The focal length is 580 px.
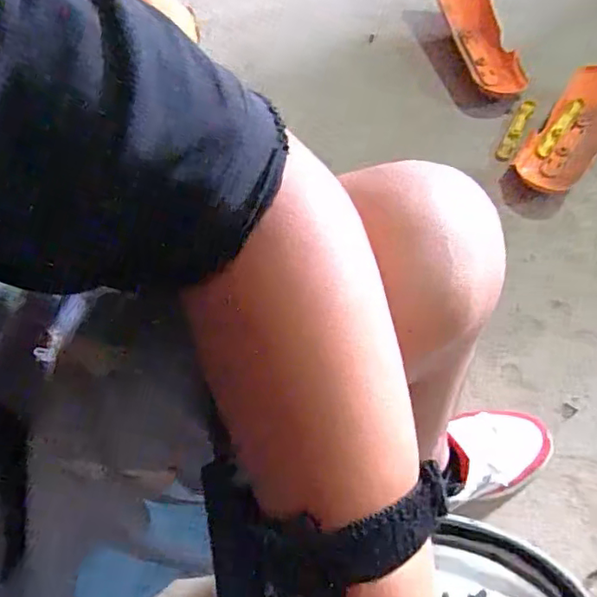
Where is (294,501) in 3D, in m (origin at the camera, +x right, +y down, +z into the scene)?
(-0.001, 0.077, 0.224)

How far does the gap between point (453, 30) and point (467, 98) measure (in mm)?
157

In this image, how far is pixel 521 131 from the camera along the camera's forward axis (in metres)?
1.000

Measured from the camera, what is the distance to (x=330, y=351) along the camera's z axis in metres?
0.227

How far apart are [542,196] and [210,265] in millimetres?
808

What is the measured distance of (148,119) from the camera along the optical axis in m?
0.188

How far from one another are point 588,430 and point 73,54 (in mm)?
767

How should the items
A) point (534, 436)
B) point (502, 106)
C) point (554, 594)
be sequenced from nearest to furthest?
point (554, 594), point (534, 436), point (502, 106)

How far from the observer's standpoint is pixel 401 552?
0.710ft

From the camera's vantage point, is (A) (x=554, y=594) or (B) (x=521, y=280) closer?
(A) (x=554, y=594)

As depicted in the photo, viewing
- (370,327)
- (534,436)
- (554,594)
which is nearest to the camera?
(370,327)

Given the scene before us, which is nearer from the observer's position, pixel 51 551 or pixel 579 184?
pixel 51 551

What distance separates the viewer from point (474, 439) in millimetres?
672

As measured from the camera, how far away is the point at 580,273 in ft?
2.825

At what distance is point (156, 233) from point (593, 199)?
0.871 m

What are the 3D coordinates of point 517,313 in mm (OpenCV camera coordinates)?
(314, 21, 826)

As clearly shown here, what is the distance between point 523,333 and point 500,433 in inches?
7.32

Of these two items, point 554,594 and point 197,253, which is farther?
point 554,594

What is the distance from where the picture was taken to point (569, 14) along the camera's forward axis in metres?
1.217

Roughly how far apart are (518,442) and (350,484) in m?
0.530

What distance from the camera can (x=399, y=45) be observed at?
3.529 feet

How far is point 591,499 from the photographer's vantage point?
71.6cm

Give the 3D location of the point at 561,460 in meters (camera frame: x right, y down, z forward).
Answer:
(0.333, 0.205, 0.735)
